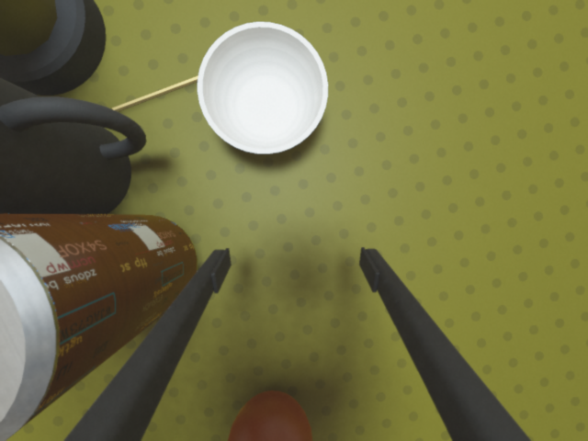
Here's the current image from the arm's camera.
Q: Am I right that the bowl at (262, 87) is closer to the camera than the mug at (62, 154), or not? Yes or no?
A: No.
Q: Give me the range from the camera to the spot at pixel (504, 71). Tell me briefly.
A: Approximately 0.175 meters.
Q: Along the viewing direction, how far away is the can at (78, 298)? Answer in a sentence.
A: The depth is 0.072 meters.
Q: distance from the can at (78, 298) to the mug at (62, 154)? Tell me briefly.
A: Just about 0.090 meters.
Q: What's the depth of the spot at pixel (61, 167) in this frame? Answer in a sentence.
A: It's 0.116 meters away.
Q: Can you tell if the spot at pixel (461, 212) is closer to the camera than the spot at pixel (69, 170)? Yes or no?
A: No.
